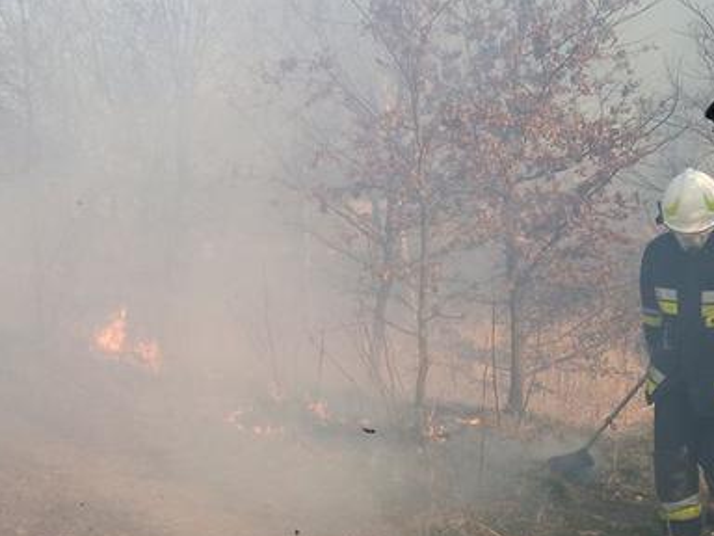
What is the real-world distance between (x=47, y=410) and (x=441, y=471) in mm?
6672

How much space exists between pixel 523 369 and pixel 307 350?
7.34 meters

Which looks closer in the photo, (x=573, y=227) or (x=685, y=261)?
(x=685, y=261)

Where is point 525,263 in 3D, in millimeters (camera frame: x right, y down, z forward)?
(2320, -30, 9975)

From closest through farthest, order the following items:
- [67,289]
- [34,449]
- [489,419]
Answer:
1. [34,449]
2. [489,419]
3. [67,289]

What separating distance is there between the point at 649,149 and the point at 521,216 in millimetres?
1688

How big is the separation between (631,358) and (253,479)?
8311 mm

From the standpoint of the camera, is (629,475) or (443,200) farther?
(443,200)

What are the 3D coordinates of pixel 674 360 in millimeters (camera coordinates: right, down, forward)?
(2313, 701, 5300)

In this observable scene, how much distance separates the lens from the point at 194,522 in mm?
5971

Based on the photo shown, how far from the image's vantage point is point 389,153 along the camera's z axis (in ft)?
33.6

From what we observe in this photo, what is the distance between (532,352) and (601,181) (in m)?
3.64

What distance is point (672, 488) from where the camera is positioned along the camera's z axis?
16.8ft

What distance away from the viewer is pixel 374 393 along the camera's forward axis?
11849 millimetres

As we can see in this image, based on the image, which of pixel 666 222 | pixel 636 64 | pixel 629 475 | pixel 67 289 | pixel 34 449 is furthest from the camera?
pixel 636 64

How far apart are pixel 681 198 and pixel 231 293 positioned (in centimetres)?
1440

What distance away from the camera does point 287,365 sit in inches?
595

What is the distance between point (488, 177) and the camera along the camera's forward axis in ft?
31.8

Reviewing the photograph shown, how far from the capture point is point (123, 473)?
24.8 ft

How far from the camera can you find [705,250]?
17.0 ft

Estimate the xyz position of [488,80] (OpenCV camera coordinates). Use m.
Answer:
(1.76, -2.54, 10.03)

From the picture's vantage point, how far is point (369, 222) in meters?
11.4

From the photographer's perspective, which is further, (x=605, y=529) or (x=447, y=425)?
(x=447, y=425)
